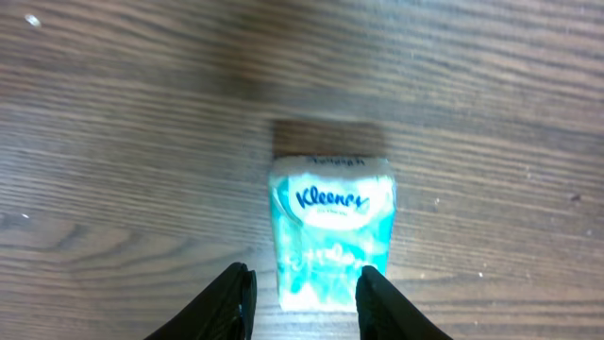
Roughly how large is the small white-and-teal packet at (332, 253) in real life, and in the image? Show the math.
True size ≈ 7.1 cm
Opposite edges: (332, 157), (332, 310)
Apparent size = 310 − 157 = 153 px
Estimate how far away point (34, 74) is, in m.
0.132
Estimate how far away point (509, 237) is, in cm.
16.1
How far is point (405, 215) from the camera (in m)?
0.158
